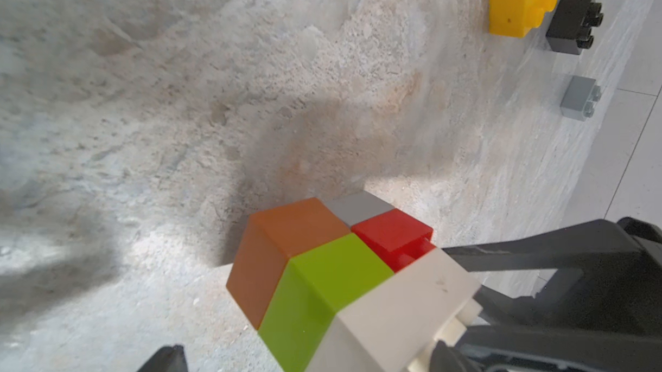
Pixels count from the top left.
lateral gap from the gripper to the lime green brick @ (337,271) (inches; use signs: + is right): 0.3
